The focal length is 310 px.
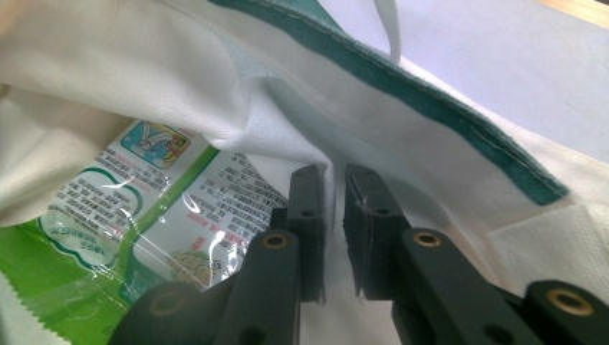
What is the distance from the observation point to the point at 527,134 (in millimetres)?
172

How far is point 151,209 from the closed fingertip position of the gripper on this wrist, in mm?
73

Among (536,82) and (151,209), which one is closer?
(151,209)

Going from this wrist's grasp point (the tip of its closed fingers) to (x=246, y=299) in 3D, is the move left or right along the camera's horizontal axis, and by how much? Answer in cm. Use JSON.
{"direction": "left", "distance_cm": 1.9}

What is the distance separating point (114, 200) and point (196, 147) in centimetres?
4.0

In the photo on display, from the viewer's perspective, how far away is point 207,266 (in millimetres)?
115

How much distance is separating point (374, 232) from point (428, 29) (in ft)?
0.639

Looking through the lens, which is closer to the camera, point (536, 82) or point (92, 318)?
point (92, 318)

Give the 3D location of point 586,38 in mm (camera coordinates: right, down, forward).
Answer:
(190, -90, 209)

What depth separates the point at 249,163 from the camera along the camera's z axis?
0.450ft

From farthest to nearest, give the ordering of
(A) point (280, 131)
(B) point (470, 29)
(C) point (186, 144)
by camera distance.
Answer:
(B) point (470, 29) → (C) point (186, 144) → (A) point (280, 131)

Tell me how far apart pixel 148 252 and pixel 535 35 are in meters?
0.266

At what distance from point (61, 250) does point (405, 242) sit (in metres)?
0.139

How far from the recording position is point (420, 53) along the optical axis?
20.4 centimetres

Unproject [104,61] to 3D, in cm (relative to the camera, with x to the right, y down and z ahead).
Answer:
(-7.0, -3.9, 10.8)

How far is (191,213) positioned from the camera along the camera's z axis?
0.127m

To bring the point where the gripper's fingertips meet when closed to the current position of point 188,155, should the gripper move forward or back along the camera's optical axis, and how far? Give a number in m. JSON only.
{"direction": "forward", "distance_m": 0.030}

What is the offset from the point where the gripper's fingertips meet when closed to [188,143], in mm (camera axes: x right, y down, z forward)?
(-63, -20, 34)

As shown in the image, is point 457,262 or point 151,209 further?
point 151,209

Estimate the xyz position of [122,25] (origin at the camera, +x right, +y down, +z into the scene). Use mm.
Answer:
(-61, -49, 104)

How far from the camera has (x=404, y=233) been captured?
0.070m

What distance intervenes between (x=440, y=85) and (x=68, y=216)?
0.666 feet

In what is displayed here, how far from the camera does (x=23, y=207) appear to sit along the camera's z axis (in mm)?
130

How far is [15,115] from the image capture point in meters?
0.132

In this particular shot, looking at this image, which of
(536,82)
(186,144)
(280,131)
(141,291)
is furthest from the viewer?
(536,82)

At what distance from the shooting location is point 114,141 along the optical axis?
143mm
